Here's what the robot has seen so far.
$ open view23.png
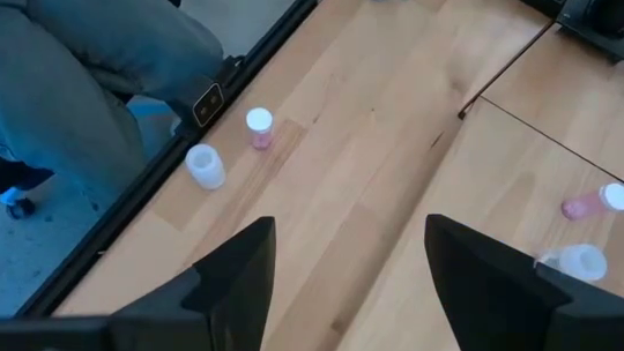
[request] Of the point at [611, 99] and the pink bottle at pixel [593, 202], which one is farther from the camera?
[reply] point at [611, 99]
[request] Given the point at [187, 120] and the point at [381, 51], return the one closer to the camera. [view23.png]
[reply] point at [187, 120]
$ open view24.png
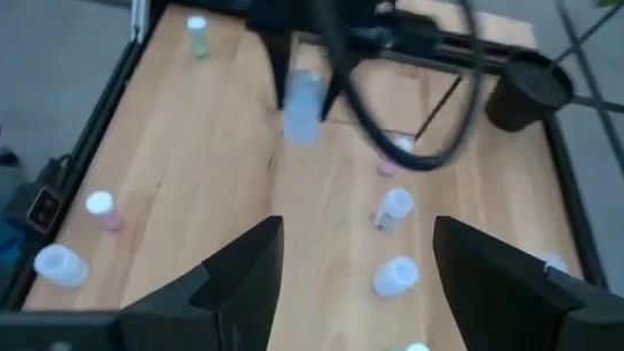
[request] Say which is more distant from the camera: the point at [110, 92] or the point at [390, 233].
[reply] point at [110, 92]
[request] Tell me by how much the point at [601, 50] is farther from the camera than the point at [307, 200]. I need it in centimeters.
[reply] 188.9
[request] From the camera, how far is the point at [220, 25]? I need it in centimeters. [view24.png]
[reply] 66.6
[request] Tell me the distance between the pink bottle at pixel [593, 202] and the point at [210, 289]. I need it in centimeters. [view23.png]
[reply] 42.3
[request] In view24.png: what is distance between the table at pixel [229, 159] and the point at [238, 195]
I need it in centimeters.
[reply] 5.8
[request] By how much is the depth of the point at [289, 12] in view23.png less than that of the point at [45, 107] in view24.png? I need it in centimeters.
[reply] 87.7
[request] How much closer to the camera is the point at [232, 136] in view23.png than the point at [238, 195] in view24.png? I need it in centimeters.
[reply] 6.8
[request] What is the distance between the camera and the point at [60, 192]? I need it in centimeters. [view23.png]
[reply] 122.2
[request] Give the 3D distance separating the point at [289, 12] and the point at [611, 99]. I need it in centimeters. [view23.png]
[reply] 47.2
